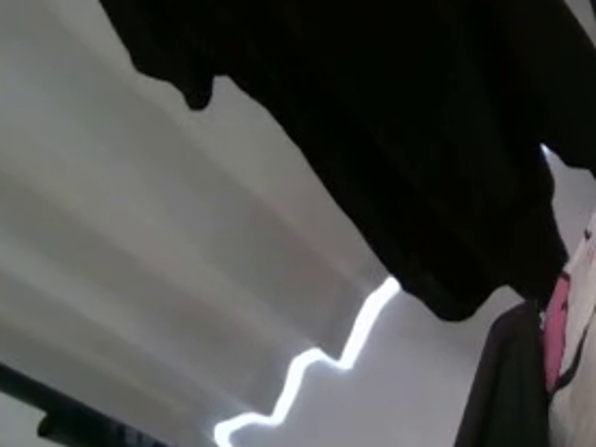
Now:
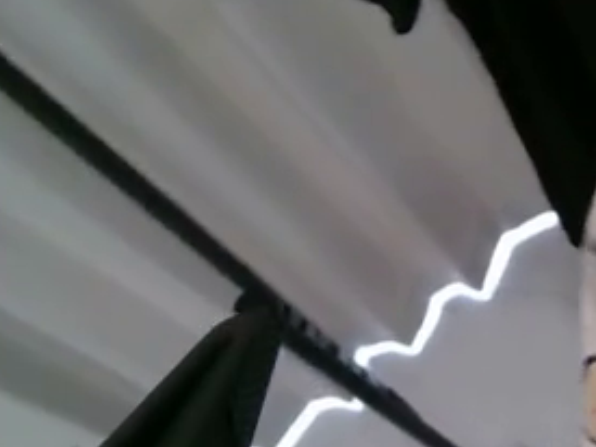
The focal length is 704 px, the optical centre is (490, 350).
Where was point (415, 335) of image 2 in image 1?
[274, 406]
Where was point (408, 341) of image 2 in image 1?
[268, 412]
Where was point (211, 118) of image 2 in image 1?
[23, 218]
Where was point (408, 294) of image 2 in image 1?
[263, 367]
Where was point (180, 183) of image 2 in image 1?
out of view
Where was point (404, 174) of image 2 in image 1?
[243, 251]
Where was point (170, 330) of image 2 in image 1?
[1, 441]
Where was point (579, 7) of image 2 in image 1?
[378, 112]
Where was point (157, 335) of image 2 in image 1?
out of view
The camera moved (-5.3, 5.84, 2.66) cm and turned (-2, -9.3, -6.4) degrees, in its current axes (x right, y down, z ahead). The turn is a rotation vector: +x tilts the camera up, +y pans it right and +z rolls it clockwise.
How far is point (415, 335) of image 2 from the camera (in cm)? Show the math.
Match in image 1: (274, 406)
Lens distortion: small
With the camera's turn undone = (274, 406) rotated by (2, 9.3, 6.4) degrees = (391, 363)
Disparity in y = 363 − 335 = 28 px
Pixels from centre = 363 − 350 = 13 px
Depth = (focal length × move down − pixels from centre × move ahead) / disparity = (704 × 5.84 − 13 × 2.66) / 28 = (4111.36 − 34.58) / 28 = 4076.78 / 28 = 145.6 cm
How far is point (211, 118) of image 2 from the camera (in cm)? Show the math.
Match in image 1: (23, 218)
Lens distortion: too large to triangulate
Depth by eye ≈ 101.2 cm
